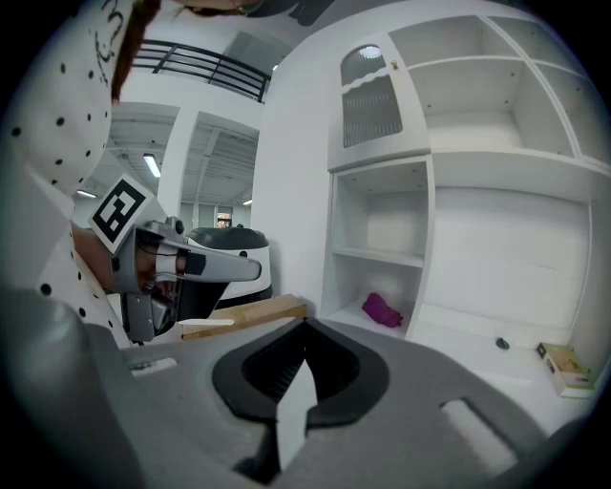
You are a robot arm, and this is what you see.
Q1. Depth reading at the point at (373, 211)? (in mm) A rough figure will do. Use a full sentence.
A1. The range from the camera to the point at (373, 211) is 573 millimetres.

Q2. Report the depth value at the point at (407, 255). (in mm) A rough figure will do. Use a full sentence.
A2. The point at (407, 255) is at a depth of 377 millimetres.

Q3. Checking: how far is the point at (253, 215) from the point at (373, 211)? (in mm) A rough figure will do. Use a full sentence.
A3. The 3D distance between the point at (253, 215) and the point at (373, 211) comes to 1296 millimetres.

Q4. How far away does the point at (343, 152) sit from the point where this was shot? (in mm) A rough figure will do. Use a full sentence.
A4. The range from the camera to the point at (343, 152) is 380 millimetres.

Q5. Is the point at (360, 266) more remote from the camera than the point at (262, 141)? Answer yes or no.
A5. no

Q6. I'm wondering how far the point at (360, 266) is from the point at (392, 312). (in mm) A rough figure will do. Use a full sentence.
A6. Measured point to point, the point at (392, 312) and the point at (360, 266) are 223 millimetres apart.

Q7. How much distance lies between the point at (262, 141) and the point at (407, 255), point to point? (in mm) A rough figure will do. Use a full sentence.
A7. Measured point to point, the point at (262, 141) and the point at (407, 255) are 1785 millimetres apart.

